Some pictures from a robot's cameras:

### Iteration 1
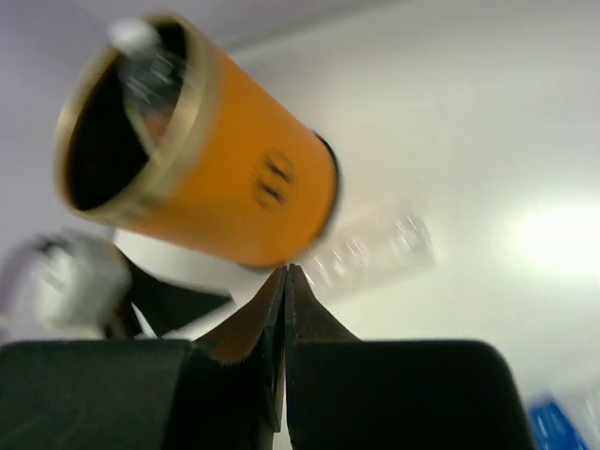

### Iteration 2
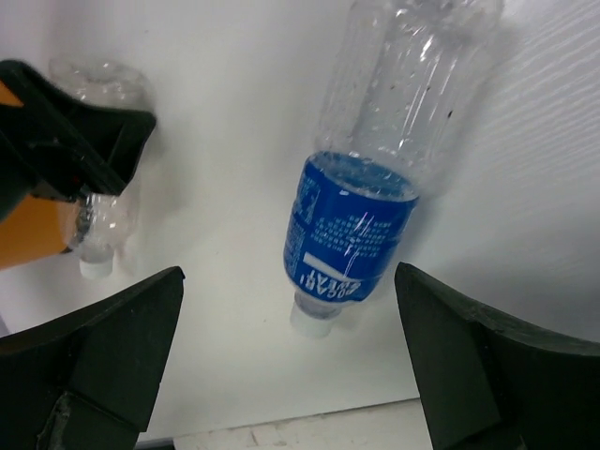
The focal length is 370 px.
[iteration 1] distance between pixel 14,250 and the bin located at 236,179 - 0.535 m.
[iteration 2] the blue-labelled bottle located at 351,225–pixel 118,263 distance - 0.326 m.
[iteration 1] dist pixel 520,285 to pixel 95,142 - 0.500 m.
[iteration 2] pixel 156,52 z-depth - 0.294 m.
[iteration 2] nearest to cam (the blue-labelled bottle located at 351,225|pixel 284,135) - The blue-labelled bottle located at 351,225.
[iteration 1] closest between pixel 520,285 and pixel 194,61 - Pixel 194,61.
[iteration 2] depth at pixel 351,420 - 0.298 m.
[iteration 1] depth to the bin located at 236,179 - 0.365 m.
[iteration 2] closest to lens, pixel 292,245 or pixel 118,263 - Pixel 292,245.
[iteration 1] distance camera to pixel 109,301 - 0.239 m.
